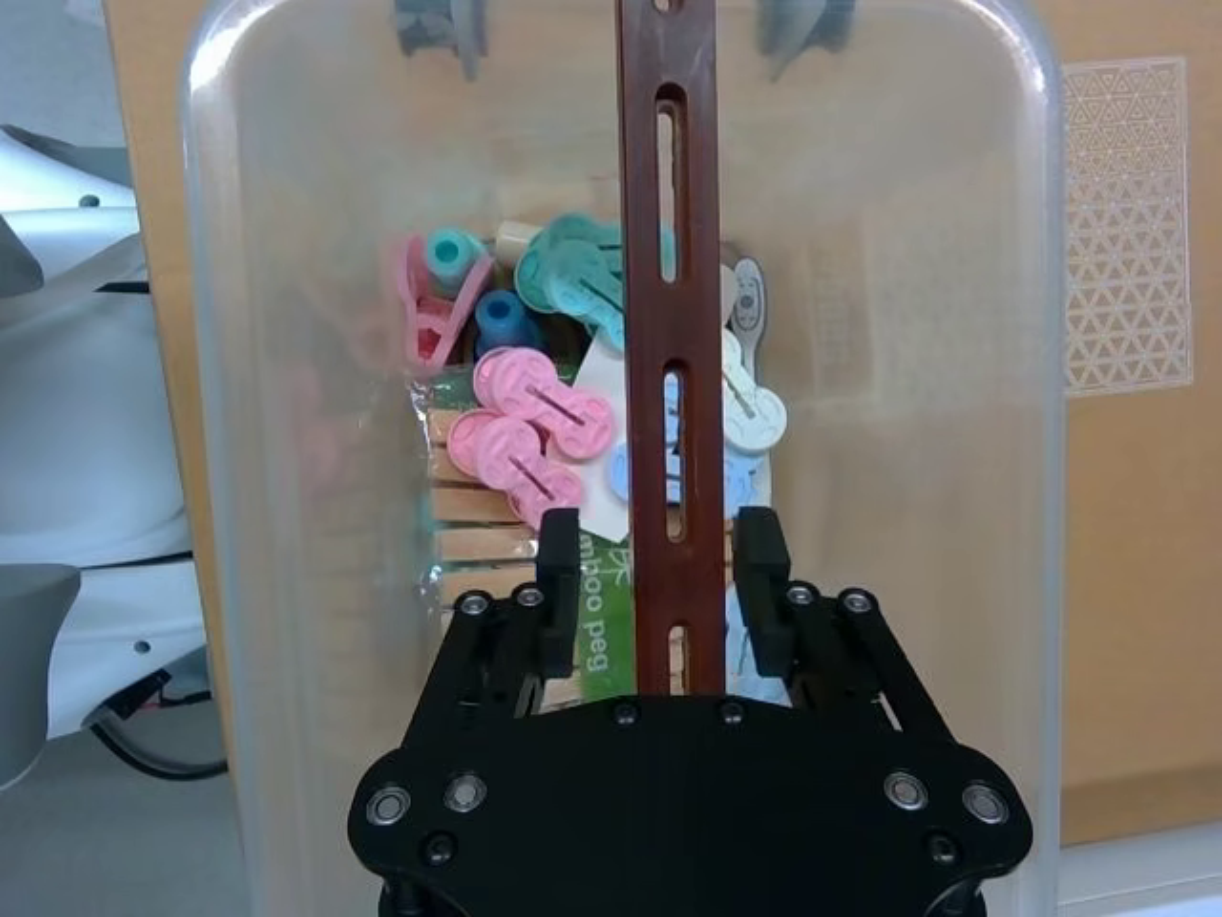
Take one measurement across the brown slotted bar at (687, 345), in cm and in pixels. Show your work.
True span ≈ 1.9 cm
Edges: (627, 347), (720, 345)
Span in pixels = √((720 − 627)² + (347 − 345)²) = 93 px
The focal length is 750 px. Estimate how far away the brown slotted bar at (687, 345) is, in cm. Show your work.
Distance from the camera = focal length × true span ÷ span in pixels = 750 × 1.9 ÷ 93 = 15.3 cm
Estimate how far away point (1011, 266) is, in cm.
17.6
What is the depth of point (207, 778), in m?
0.815
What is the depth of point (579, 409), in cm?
27.4
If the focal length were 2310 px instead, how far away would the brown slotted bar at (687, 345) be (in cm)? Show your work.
Distance from the camera = focal length × true span ÷ span in pixels = 2310 × 1.9 ÷ 93 = 47.2 cm
